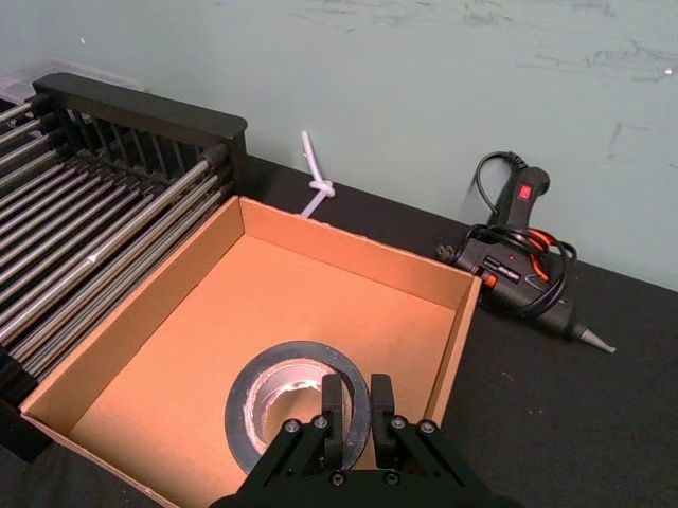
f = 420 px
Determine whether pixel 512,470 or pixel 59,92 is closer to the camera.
Pixel 512,470

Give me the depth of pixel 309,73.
Roughly 36.3 centimetres

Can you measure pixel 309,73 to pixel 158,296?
Roughly 22.7 centimetres

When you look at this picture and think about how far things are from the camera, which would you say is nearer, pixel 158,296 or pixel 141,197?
Pixel 158,296

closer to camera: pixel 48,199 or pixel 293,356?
Pixel 293,356

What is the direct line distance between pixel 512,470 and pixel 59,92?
Roughly 44.8 centimetres

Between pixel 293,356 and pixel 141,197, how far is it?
Roughly 27.4 centimetres

